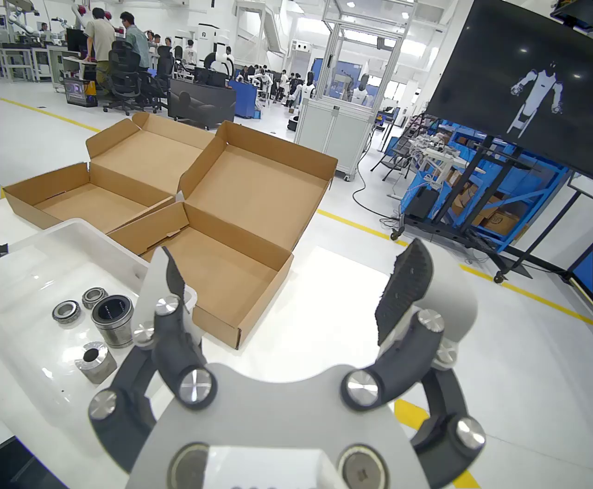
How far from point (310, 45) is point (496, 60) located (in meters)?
5.004

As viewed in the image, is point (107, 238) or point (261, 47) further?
point (261, 47)

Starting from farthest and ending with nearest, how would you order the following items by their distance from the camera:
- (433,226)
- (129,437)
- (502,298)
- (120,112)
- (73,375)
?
1. (120,112)
2. (433,226)
3. (502,298)
4. (73,375)
5. (129,437)

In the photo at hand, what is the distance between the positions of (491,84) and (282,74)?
17.433 feet

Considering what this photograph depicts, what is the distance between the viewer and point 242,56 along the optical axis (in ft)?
18.098

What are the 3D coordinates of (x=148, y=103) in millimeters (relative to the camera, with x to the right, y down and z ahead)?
(-2320, -2141, 3460)

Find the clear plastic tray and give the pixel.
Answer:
(70,225)

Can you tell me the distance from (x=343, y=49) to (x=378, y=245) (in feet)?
7.872

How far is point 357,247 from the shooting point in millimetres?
1753

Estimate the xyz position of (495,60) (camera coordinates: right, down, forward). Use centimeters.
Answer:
(129.4, -109.6, 123.7)

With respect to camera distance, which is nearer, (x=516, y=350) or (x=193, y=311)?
(x=193, y=311)

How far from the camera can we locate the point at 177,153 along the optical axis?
2.170 feet

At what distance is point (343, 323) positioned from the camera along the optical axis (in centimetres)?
43.7

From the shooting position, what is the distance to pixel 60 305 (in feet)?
1.100

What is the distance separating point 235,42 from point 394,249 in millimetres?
6416

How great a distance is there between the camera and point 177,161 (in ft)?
2.101

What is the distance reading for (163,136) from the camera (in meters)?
0.703

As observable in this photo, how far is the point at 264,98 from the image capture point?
17.605 feet
